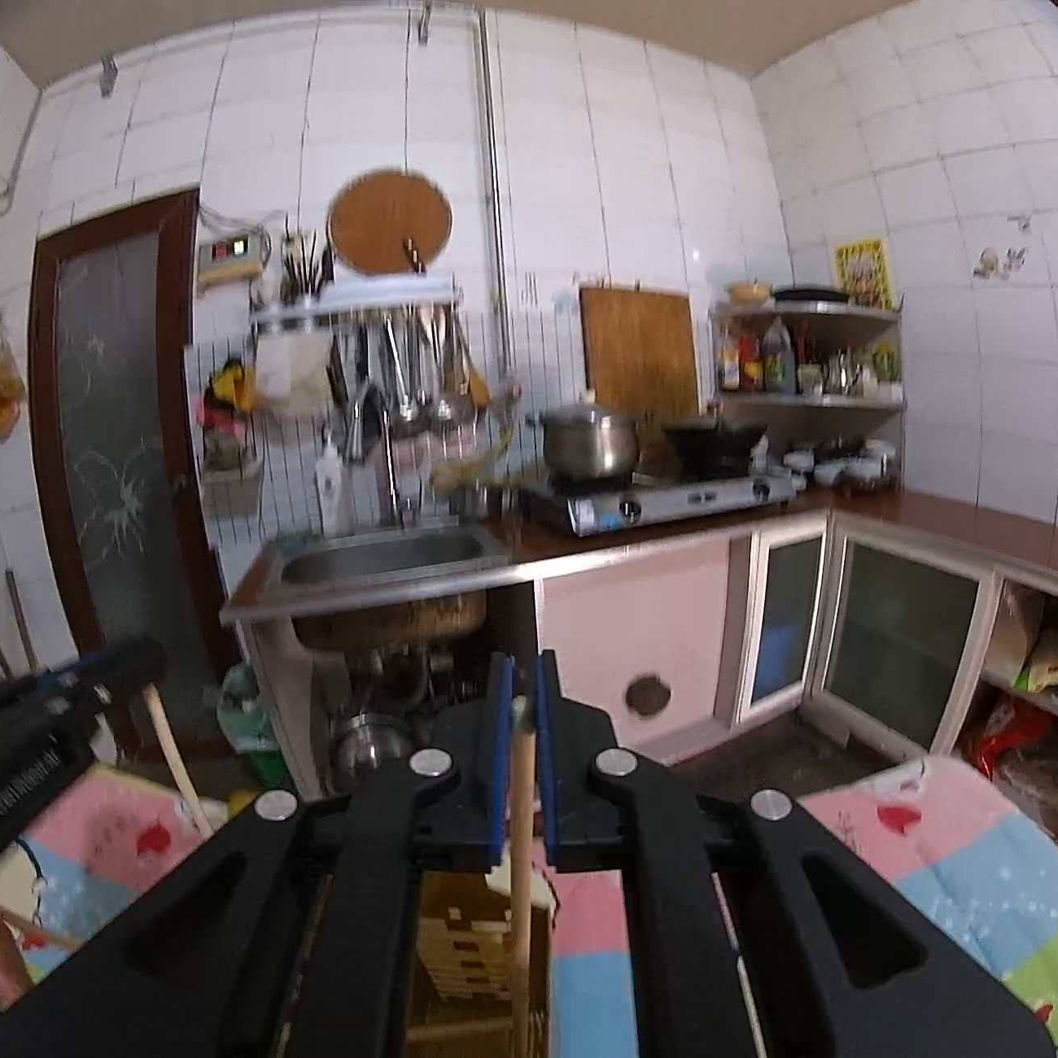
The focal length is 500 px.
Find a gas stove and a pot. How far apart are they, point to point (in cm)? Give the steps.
Gas stove: pixel (592, 509), depth ≈ 107.7 cm
Pot: pixel (592, 442), depth ≈ 116.8 cm
Gap across the image ≈ 16.4 cm
Depth gap = 116.8 − 107.7 = 9.1 cm
Straight-line distance = √(gap across the image² + depth gap²) = √(16.4² + 9.1²) = 18.8 cm
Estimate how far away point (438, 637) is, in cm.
103.9
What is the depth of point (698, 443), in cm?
130.6
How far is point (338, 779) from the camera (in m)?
1.05
